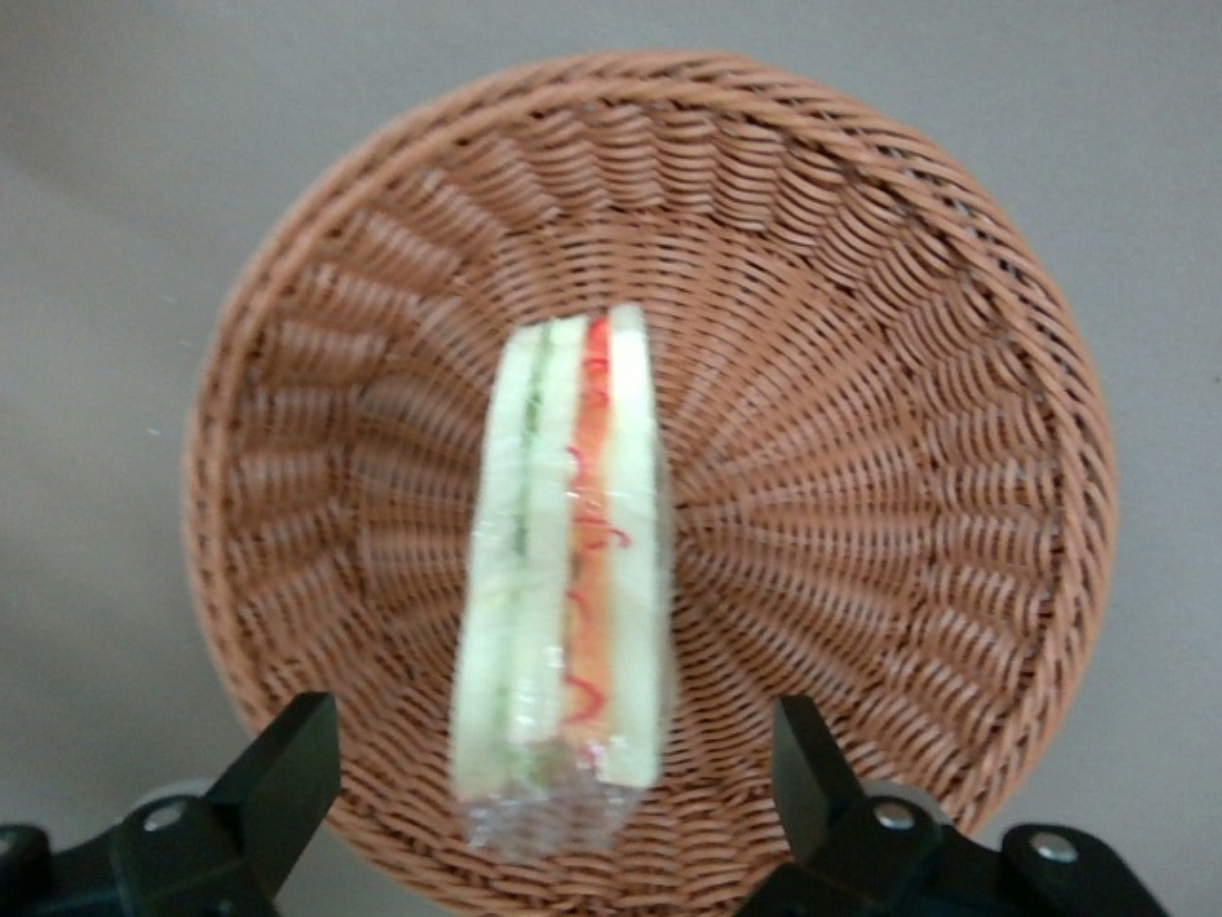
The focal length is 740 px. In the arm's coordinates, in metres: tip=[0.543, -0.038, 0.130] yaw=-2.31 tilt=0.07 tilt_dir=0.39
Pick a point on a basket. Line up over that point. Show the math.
Basket: at (896, 480)
Going straight down, the gripper lands at: (566, 688)
Error right in the image: about 0.106 m
Error up in the image: about 0.033 m
Image right, in the arm's axes = (cos(yaw), sin(yaw)) = (cos(-2.31), sin(-2.31)) = (-0.674, -0.739)
Image up, in the arm's axes = (-sin(yaw), cos(yaw)) = (0.739, -0.674)
Move = error right * image right + error up * image up = 0.106 * (-0.674, -0.739) + 0.033 * (0.739, -0.674) = (-0.047, -0.101) m
Goal = tip + move = (0.543, -0.038) + (-0.047, -0.101) = (0.496, -0.139) m
Length of the move = sqrt((-0.047)^2 + (-0.101)^2) = 0.111 m
Lined up already (within 0.02 m)? 0.111 >= 0.02, so no
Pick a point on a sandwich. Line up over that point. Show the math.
Sandwich: at (568, 574)
Going straight down, the gripper lands at: (566, 688)
Error right in the image: about -0.001 m
Error up in the image: about 0.022 m
Image right, in the arm's axes = (cos(yaw), sin(yaw)) = (cos(-2.31), sin(-2.31)) = (-0.674, -0.739)
Image up, in the arm's axes = (-sin(yaw), cos(yaw)) = (0.739, -0.674)
Move = error right * image right + error up * image up = -0.001 * (-0.674, -0.739) + 0.022 * (0.739, -0.674) = (0.017, -0.014) m
Goal = tip + move = (0.543, -0.038) + (0.017, -0.014) = (0.560, -0.052) m
Length of the move = sqrt(0.017^2 + (-0.014)^2) = 0.022 m
Lined up already (within 0.02 m)? 0.022 >= 0.02, so no
